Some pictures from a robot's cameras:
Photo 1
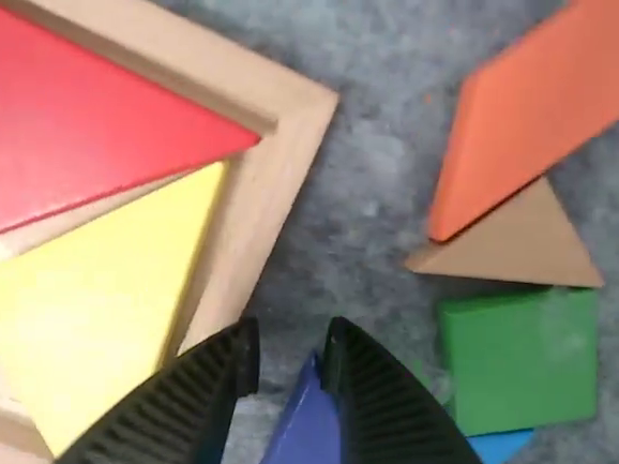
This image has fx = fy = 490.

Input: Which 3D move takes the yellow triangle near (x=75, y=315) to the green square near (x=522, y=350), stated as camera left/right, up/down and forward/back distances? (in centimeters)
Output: Right 10.9 cm, down 0.9 cm and forward 0.0 cm
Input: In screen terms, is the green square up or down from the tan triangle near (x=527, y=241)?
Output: Down
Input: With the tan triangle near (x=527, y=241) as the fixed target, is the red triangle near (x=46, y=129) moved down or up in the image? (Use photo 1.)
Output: Down
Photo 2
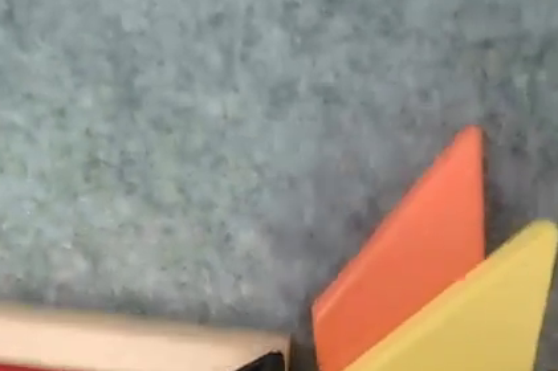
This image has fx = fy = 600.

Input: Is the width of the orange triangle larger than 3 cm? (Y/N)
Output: N
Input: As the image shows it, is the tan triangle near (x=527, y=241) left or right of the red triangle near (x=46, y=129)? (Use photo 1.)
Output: Right
